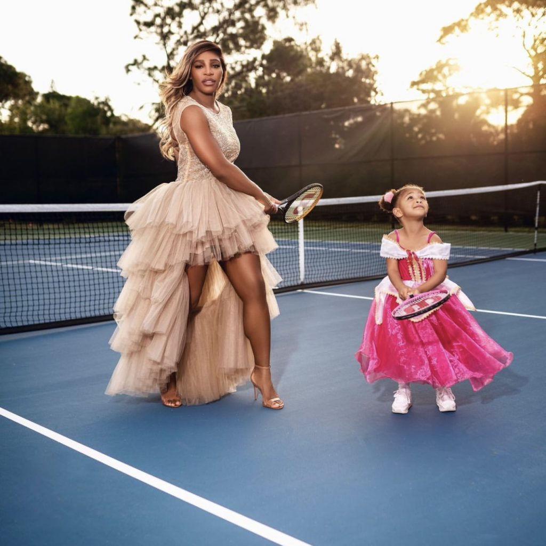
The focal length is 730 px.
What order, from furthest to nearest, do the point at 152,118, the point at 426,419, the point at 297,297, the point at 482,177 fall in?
1. the point at 152,118
2. the point at 482,177
3. the point at 297,297
4. the point at 426,419

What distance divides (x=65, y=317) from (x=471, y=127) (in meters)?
9.87

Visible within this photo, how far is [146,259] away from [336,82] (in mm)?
27639

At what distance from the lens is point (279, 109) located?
29.2m

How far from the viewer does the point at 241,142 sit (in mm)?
18328

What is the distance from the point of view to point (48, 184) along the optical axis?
18906 mm

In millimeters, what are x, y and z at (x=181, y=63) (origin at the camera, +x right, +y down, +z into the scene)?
(-424, -966, 3357)

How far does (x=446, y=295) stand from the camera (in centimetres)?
318

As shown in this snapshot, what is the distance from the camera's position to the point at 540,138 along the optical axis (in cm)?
1279

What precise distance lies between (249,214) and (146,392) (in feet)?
3.27

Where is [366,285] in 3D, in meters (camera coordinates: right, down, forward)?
(0.96, 0.13, 7.46)

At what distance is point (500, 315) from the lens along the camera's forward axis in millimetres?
5559

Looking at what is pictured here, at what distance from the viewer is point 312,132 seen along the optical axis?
16.5 meters

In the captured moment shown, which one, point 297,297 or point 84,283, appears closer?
point 297,297

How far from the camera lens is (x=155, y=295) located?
11.1ft

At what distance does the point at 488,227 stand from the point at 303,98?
56.4ft

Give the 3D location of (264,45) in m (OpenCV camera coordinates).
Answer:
(-0.35, -9.15, 29.31)

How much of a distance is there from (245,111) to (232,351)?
87.1ft

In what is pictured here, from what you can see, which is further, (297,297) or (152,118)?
(152,118)

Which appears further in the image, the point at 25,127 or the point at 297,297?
the point at 25,127

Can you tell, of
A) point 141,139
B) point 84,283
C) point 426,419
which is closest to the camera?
point 426,419

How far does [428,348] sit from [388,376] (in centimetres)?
22

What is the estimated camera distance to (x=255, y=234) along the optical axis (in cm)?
343
